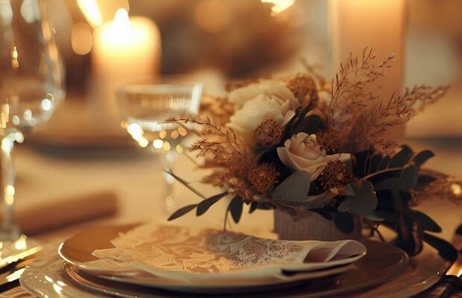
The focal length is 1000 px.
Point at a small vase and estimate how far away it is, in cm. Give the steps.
Position in the image: (311, 228)
Edges: (274, 223), (360, 233)
Span in the image = √((360 − 274)² + (233 − 223)²) = 87 px
Actual span ≈ 7.8 cm
Depth = focal length × actual span ÷ span in the image = 1000 × 7.8 ÷ 87 = 89.7 cm
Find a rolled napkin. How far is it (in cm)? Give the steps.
Position in the image: (220, 252)
Edges: (97, 250), (363, 255)
Span in the image = √((363 − 97)² + (255 − 250)²) = 266 px
Actual span ≈ 21.8 cm
Depth = focal length × actual span ÷ span in the image = 1000 × 21.8 ÷ 266 = 82.0 cm
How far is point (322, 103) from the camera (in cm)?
92.3
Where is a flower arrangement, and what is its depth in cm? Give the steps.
Position in the image: (321, 151)
Edges: (173, 120), (457, 185)
Span in the image = √((457 − 173)² + (185 − 120)²) = 291 px
Actual span ≈ 25.5 cm
Depth = focal length × actual span ÷ span in the image = 1000 × 25.5 ÷ 291 = 87.6 cm
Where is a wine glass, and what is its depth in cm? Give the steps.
Position in the image: (155, 117)
Edges: (153, 84), (170, 208)
Span in the image = √((170 − 153)² + (208 − 84)²) = 125 px
Actual span ≈ 14.5 cm
Depth = focal length × actual span ÷ span in the image = 1000 × 14.5 ÷ 125 = 116.0 cm
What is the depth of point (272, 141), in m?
0.852
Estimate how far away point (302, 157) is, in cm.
84.7
